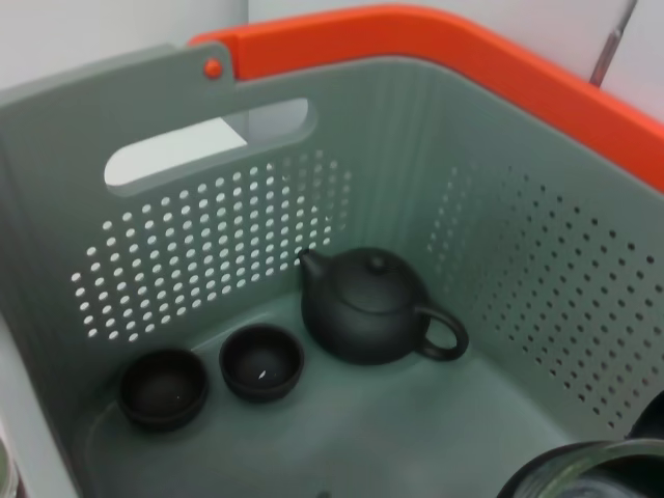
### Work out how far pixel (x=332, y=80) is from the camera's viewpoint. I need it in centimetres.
Looks like 32.2 centimetres.

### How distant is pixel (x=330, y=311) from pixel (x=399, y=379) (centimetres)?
About 6.0 centimetres.

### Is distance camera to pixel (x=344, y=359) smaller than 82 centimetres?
yep

